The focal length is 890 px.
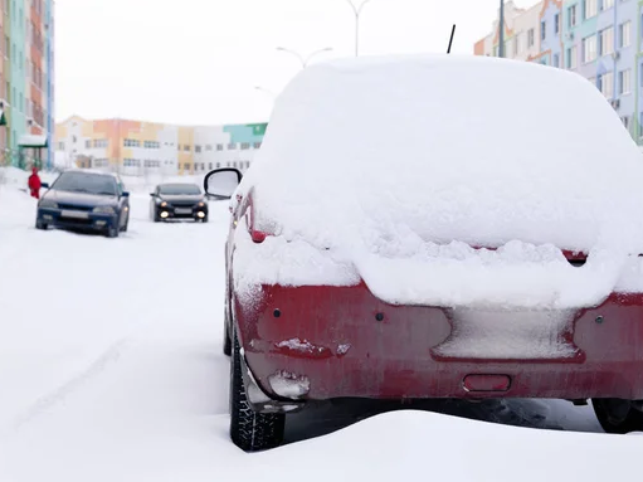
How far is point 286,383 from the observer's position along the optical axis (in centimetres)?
316

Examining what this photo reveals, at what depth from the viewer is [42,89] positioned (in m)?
73.2

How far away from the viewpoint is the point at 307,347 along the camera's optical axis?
10.2ft

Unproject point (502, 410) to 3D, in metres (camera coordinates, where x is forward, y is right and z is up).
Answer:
(4.38, 0.90, -0.84)

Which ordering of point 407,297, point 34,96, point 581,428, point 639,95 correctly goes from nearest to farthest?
point 407,297 → point 581,428 → point 639,95 → point 34,96

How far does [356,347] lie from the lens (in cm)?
309

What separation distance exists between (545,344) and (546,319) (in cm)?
9

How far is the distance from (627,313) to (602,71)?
191 feet

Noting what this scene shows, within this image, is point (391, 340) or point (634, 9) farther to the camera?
point (634, 9)

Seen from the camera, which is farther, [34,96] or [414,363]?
[34,96]

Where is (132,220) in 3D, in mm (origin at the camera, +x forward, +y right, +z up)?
(30167, -6384, 681)

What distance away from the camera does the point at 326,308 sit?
308 centimetres

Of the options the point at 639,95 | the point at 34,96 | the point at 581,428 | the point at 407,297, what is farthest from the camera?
the point at 34,96

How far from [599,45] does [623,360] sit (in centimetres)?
5918

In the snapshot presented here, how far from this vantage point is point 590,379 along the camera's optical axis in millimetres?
3143

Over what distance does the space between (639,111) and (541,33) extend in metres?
18.6

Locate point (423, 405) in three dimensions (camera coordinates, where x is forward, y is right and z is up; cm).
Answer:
(450, 52, -84)

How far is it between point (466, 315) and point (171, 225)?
2455cm

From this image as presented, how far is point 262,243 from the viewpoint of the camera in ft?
10.5

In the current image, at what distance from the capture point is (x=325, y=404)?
14.8 feet

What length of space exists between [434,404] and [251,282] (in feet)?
5.51

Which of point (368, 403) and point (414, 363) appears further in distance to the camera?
point (368, 403)

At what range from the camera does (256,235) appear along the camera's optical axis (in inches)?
127
